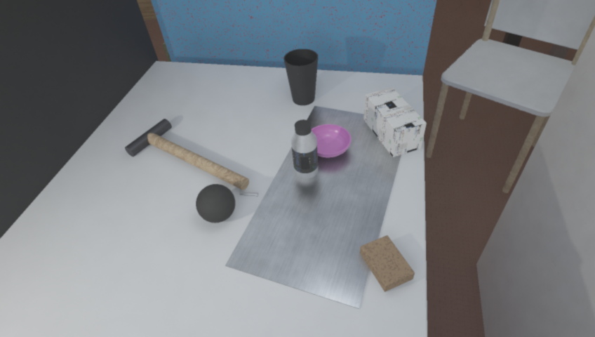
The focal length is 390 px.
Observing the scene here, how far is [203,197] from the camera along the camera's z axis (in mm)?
654

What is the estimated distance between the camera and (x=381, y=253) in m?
0.603

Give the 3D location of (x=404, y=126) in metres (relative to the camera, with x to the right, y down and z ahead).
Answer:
(0.204, -0.081, 0.738)

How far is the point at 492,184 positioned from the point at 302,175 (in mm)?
1371

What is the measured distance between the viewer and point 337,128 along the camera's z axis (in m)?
0.821

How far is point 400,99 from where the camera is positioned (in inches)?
31.42

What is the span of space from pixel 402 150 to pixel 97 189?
0.614 metres

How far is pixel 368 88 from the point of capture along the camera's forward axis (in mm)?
955

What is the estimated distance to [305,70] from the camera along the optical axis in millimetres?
846

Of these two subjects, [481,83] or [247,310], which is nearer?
[247,310]

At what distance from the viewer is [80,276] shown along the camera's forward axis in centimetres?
63.7

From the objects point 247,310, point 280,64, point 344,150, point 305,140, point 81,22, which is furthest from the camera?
point 280,64

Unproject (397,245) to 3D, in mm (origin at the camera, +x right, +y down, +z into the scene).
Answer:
(165, 126, 638)

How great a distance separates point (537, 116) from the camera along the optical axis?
1.455m

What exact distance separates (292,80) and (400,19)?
352 millimetres

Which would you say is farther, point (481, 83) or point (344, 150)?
point (481, 83)

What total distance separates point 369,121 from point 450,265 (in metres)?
0.944
